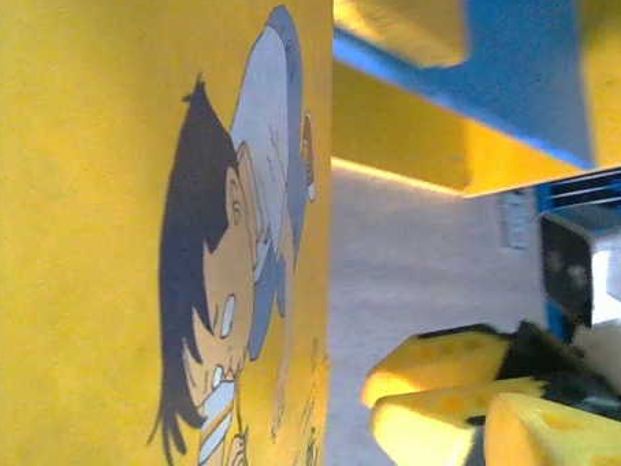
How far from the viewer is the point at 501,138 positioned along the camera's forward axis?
0.556 m

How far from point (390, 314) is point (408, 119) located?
0.189m

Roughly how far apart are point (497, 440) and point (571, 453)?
0.069ft

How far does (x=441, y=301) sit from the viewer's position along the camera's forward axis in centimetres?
52.9

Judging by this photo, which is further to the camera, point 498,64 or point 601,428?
point 498,64

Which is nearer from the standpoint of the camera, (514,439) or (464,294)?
(514,439)

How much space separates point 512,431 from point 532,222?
0.673 m

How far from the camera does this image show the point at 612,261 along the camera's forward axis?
0.195 m

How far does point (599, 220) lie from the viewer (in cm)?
20.8

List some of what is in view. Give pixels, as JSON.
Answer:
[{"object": "cover", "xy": [49, 241]}]

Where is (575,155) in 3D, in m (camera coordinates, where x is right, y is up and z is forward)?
(0.228, 0.067, 0.450)

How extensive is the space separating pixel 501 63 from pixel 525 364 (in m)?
0.230

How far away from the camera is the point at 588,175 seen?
0.734 metres

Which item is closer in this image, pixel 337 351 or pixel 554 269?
pixel 554 269

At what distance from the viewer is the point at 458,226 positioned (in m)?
0.573

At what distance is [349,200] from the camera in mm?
455

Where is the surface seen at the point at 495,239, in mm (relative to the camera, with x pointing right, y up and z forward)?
(219, -8, 625)

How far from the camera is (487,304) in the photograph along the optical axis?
1.941ft
